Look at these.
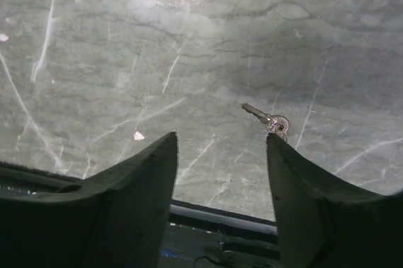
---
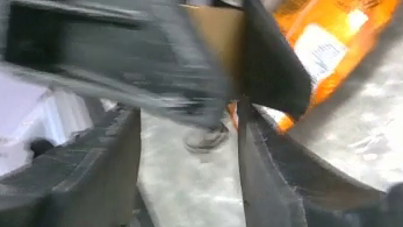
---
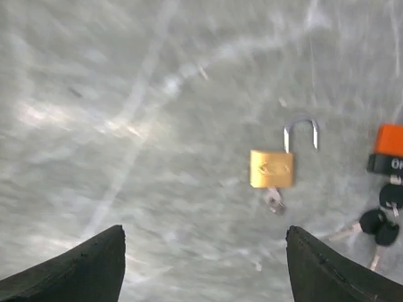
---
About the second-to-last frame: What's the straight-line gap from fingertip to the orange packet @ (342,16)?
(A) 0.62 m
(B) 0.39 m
(B) 0.39 m
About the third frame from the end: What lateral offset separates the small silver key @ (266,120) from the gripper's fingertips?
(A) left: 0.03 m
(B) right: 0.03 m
(B) right: 0.03 m
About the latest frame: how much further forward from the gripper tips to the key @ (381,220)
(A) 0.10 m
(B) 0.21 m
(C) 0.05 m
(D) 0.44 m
(A) 0.10 m
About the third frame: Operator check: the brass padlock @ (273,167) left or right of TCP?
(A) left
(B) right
(B) right
